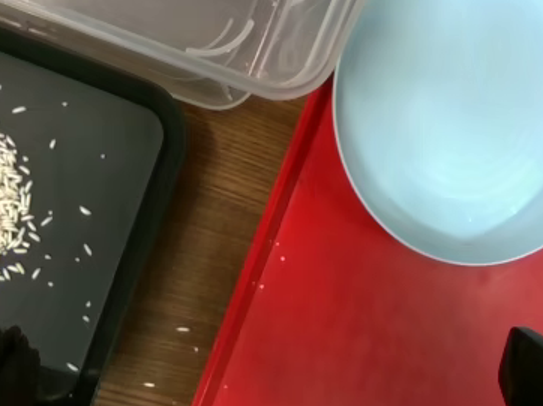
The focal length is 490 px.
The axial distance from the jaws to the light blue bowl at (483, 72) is 21.4 cm.
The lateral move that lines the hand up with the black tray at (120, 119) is 7.6 cm left.
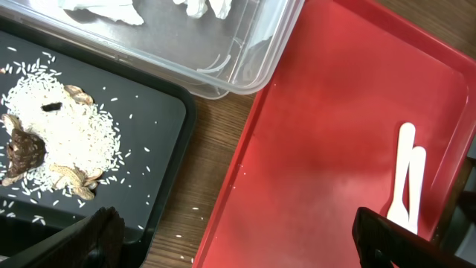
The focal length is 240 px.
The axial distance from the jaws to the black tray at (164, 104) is 16.7 cm.
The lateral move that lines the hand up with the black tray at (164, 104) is 7.6 cm left.
